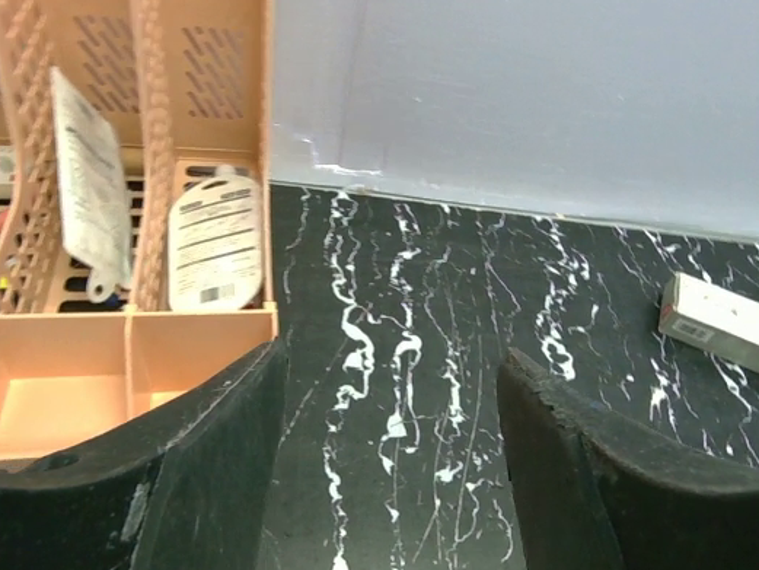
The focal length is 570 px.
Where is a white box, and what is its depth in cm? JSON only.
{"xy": [721, 322], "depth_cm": 49.6}
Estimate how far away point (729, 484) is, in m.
0.062
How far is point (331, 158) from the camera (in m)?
0.578
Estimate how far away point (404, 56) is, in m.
0.508
